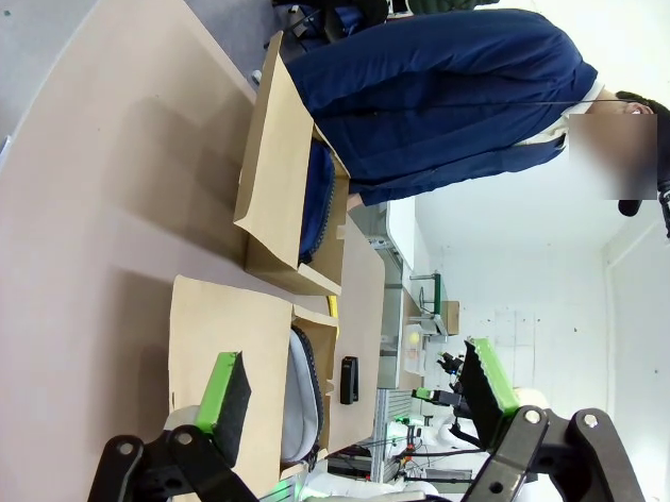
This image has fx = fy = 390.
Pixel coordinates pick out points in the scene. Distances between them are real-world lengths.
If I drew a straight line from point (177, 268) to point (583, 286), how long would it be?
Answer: 3.8 m or so.
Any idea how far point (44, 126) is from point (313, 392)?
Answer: Just about 0.5 m.
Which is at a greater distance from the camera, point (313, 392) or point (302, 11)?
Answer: Probably point (302, 11).
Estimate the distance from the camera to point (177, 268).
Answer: Approximately 0.4 m.
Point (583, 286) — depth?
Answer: 3.2 m, roughly.
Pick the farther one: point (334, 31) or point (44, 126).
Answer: I'd go with point (334, 31).
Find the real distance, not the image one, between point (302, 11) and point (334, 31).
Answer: I'd say 0.5 m.
